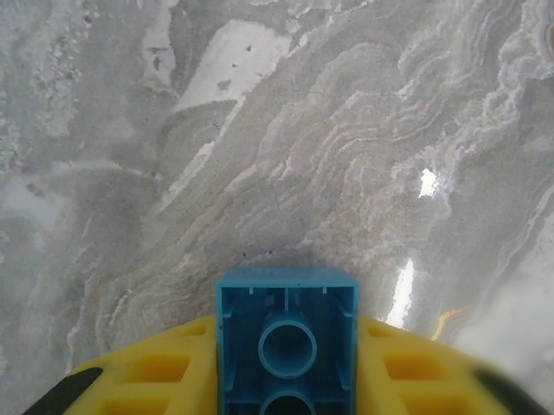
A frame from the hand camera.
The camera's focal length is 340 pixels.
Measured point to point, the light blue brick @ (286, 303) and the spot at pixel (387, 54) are 77 mm apart.
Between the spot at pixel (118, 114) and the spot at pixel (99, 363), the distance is 66 mm.
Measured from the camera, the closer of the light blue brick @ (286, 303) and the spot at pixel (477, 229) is the light blue brick @ (286, 303).
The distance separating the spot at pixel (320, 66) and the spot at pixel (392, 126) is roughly 28 mm.
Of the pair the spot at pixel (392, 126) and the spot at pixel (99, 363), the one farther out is the spot at pixel (392, 126).
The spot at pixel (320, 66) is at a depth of 99 mm.
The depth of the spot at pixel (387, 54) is 101 mm.
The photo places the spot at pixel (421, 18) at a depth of 101 mm.
